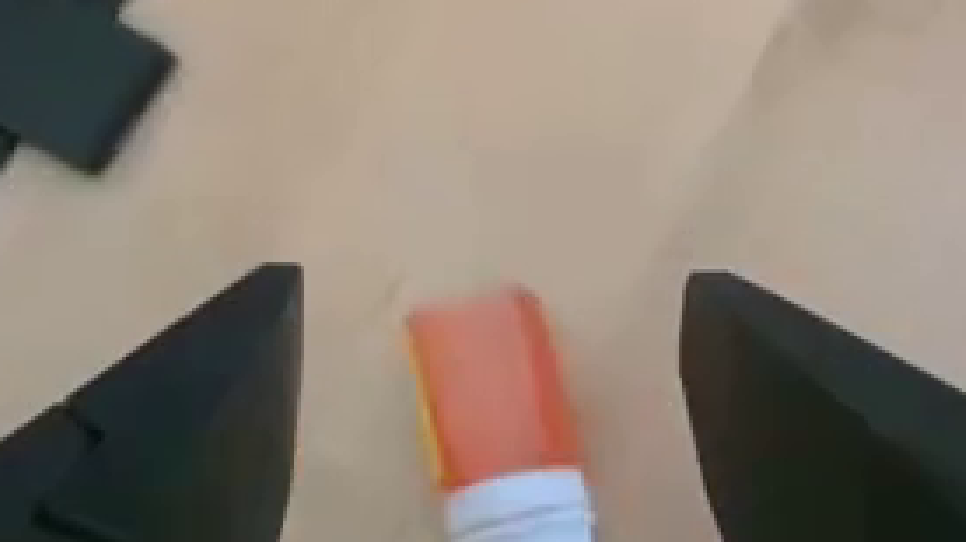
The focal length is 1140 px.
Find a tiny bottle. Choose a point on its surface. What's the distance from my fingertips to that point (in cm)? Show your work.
Where the fingertips would meet: at (517, 308), depth ≈ 10.9 cm
Tiny bottle: at (481, 351), depth ≈ 14.3 cm
Ahead = object depth - fingertip depth = 14.3 - 10.9 = 3.4 cm
Right of the fingertips ≈ -0.1 cm
Down from the fingertips ≈ 1.1 cm
Distance = sqrt(ahead^2 + right^2 + down^2) = sqrt(3.4^2 + (-0.1)^2 + 1.1^2) = 3.6 cm
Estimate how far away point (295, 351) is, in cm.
10.1
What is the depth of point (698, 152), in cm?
16.6
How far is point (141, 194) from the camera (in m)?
0.186
